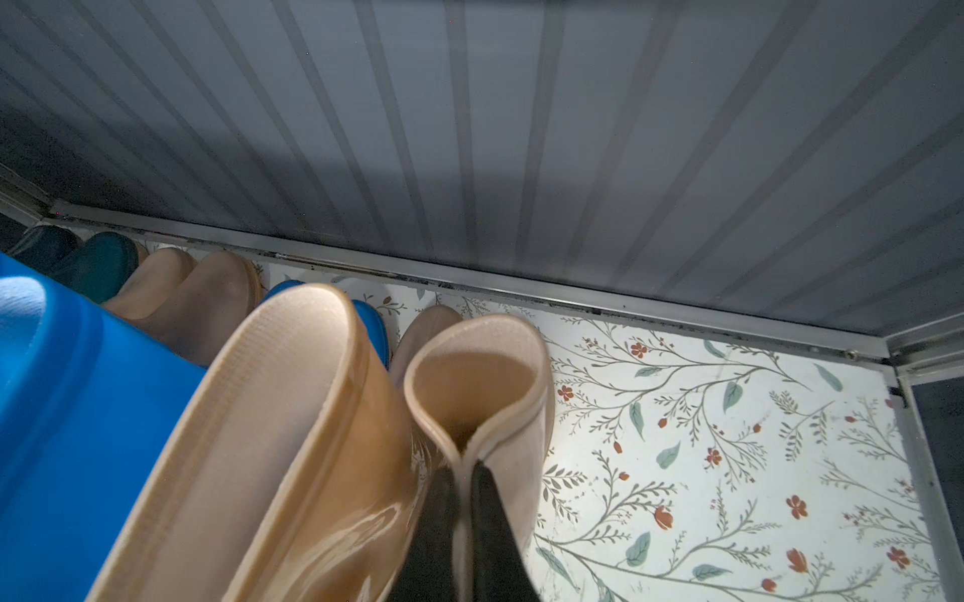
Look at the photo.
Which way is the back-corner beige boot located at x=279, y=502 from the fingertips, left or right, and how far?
Left: 48 millimeters

